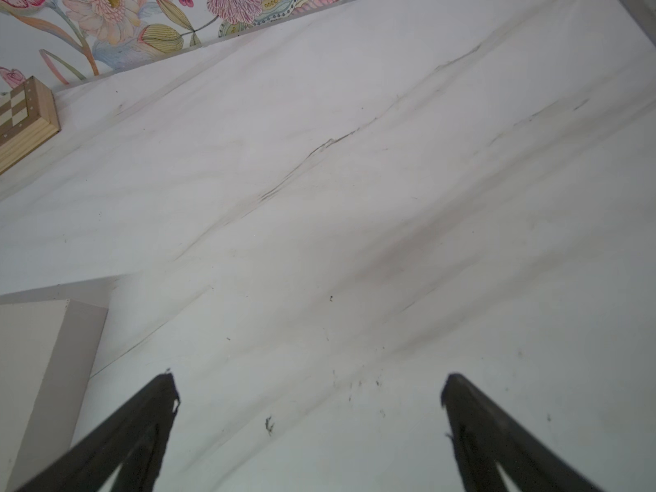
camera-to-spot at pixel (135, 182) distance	31.8cm
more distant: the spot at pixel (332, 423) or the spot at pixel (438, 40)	the spot at pixel (438, 40)
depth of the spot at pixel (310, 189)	27.1cm
